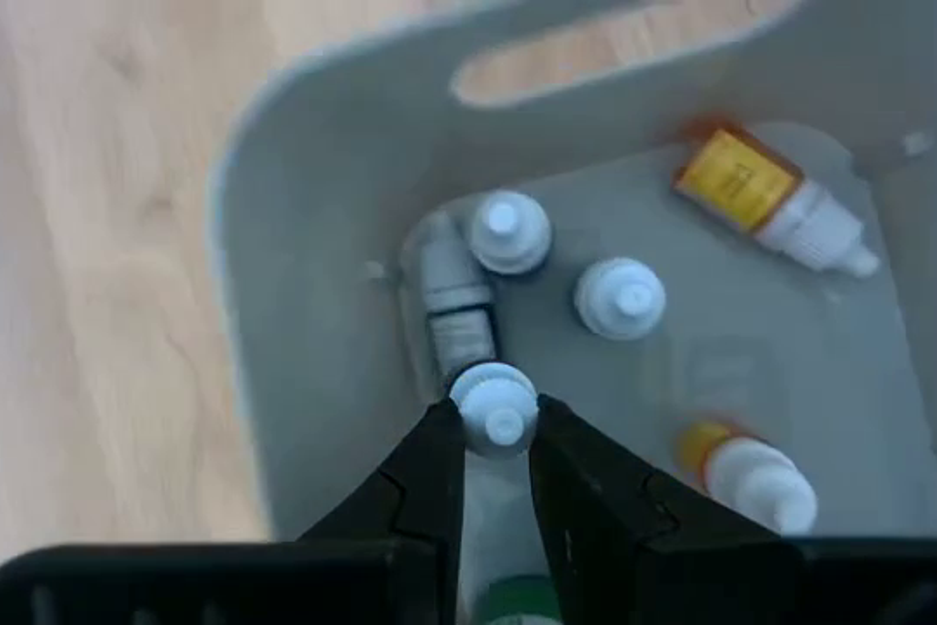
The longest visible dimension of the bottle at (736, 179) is 5.0 centimetres.
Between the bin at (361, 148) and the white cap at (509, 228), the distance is 3.4 centimetres.
